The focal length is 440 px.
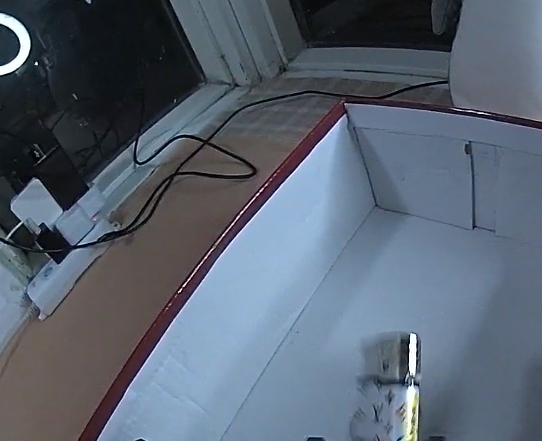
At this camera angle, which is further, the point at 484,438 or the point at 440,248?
the point at 440,248

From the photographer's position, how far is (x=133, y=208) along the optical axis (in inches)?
20.28

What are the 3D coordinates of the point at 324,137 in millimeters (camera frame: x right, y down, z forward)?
(32, -54, 279)

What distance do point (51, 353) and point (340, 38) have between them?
52.4 centimetres

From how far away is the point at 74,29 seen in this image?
0.495m

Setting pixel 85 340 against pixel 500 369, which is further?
pixel 85 340

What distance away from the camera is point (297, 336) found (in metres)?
0.285

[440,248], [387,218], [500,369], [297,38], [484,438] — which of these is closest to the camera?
[484,438]

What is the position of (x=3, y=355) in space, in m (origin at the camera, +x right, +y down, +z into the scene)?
(-0.326, 0.128, 0.437)

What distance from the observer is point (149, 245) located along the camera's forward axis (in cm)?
44.2

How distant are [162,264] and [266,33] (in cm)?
37.4

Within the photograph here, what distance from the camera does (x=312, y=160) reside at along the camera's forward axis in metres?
0.273

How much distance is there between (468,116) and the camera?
0.235 metres

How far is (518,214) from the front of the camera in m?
0.259

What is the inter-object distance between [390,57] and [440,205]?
0.301 metres

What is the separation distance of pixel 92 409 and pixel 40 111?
367 mm

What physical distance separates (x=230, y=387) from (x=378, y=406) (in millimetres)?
162

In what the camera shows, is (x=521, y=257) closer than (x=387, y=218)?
Yes

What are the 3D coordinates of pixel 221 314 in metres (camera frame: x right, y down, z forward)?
(-0.028, 0.051, 0.238)

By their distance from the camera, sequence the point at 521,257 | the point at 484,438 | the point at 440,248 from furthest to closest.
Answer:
the point at 440,248
the point at 521,257
the point at 484,438

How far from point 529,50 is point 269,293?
256 millimetres

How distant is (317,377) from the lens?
257 millimetres

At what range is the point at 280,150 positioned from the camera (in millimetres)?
473
